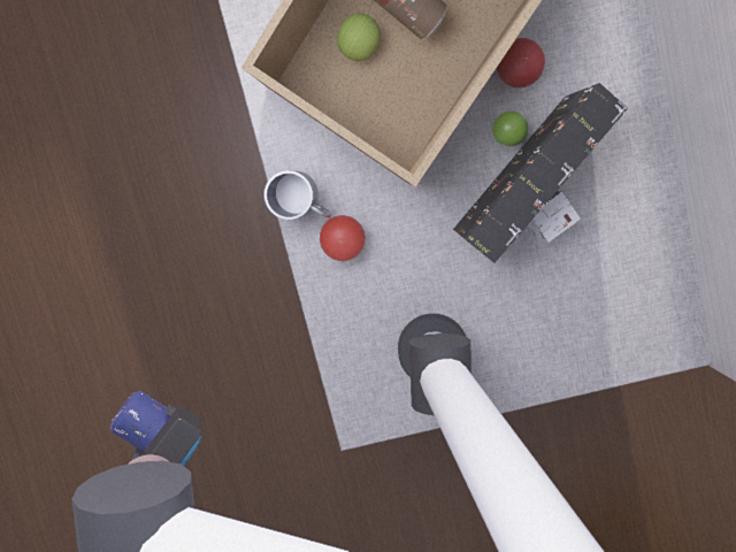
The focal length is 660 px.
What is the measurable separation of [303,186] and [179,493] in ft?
2.31

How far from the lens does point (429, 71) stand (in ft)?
3.75

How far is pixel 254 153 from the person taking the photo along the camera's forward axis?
1.82 metres

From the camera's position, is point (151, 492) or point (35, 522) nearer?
point (151, 492)

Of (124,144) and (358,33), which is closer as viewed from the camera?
(358,33)

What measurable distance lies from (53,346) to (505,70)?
1508mm

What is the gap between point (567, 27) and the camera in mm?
1130

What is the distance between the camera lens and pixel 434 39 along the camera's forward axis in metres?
1.13

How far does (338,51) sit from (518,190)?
405 mm

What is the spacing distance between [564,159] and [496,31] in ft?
0.96

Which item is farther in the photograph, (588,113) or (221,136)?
(221,136)

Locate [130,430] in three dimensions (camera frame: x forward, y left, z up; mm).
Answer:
(838, 302, -197)

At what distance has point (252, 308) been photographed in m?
1.89

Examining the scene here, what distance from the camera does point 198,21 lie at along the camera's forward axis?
1.76 m

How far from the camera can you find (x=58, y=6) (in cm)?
176.4

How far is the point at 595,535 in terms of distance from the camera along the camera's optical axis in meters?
1.98

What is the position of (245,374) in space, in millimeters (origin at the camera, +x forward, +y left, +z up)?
(1918, 356, -286)
